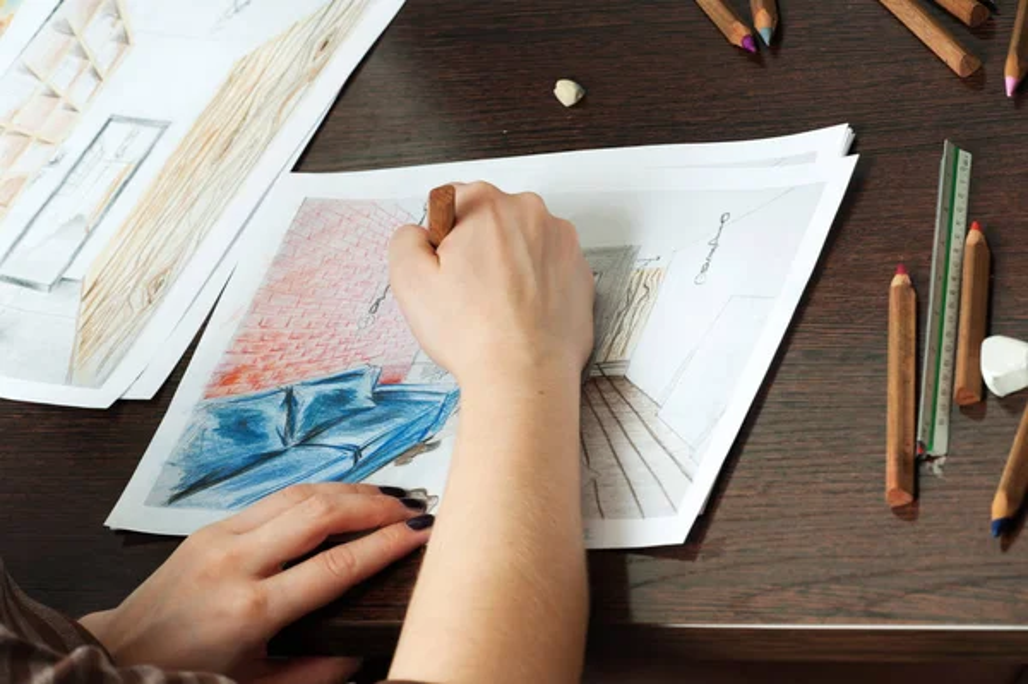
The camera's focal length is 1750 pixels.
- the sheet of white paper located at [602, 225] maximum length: 34 cm
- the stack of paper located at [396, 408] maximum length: 34 cm
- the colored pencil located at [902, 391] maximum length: 11 cm
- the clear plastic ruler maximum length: 14 cm
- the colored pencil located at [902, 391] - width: 1 cm
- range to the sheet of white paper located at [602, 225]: 92 cm
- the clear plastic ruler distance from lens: 83 cm
